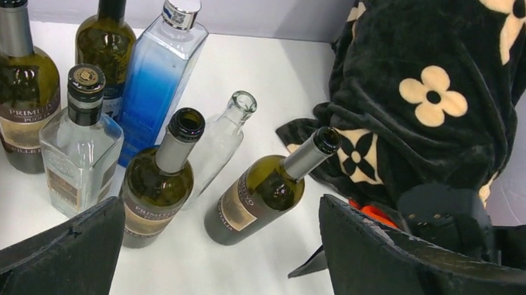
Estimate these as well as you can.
From the wrist camera's view, which side of the blue bottle at (168, 46) faces toward the gripper: right or left?
(A) right (B) left
(A)
Pick the item nearer the photo's left edge: the olive-green wine bottle at (20, 77) or the blue bottle at (168, 46)?
(A) the blue bottle (B) the olive-green wine bottle
(B)
Should a hand pushing the olive-green wine bottle at (20, 77) toward the gripper rest on its left side, camera's view?
(A) yes (B) no
(A)
